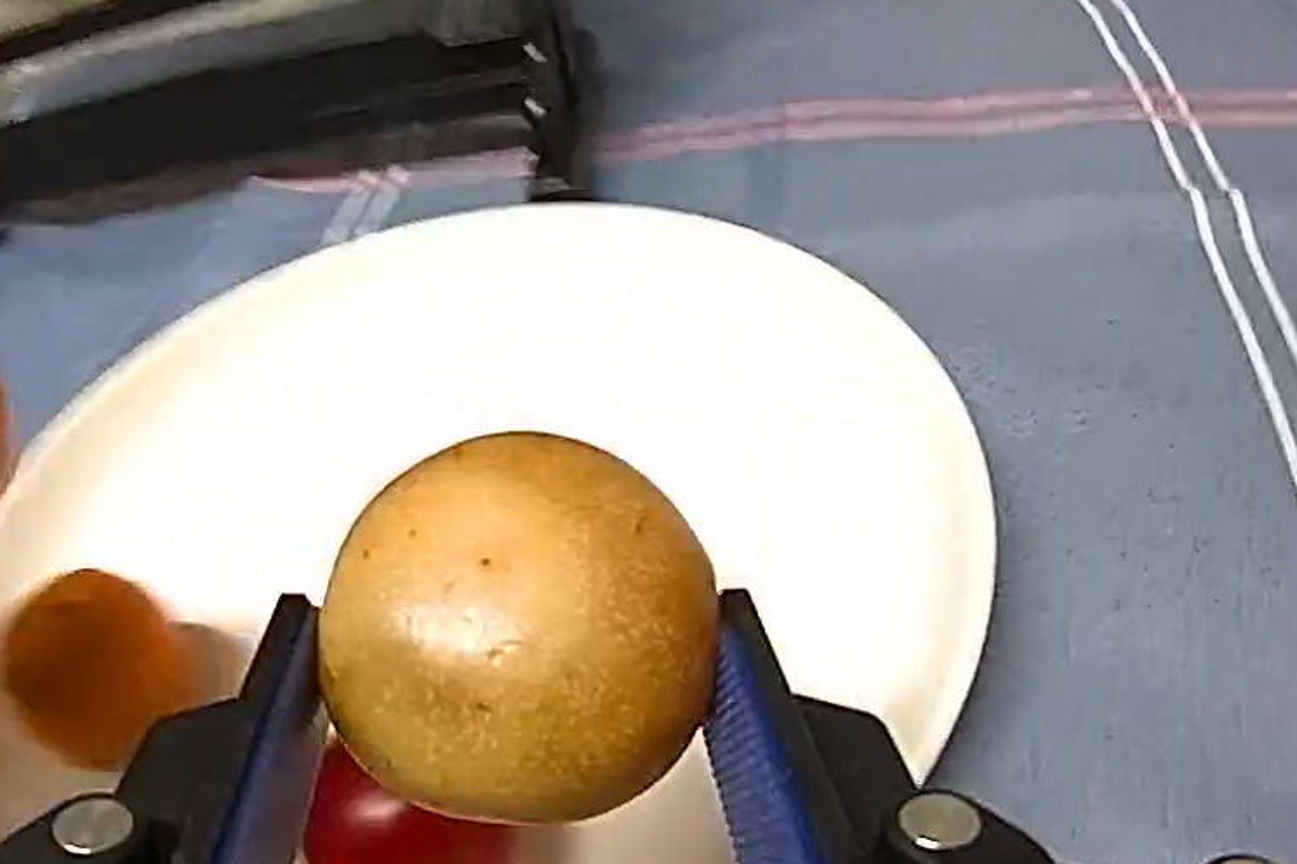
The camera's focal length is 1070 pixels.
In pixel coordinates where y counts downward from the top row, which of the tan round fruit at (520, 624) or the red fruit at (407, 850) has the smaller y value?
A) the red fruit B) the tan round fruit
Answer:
B) the tan round fruit
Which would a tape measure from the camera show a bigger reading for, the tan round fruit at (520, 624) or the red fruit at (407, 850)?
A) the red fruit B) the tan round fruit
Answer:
A) the red fruit
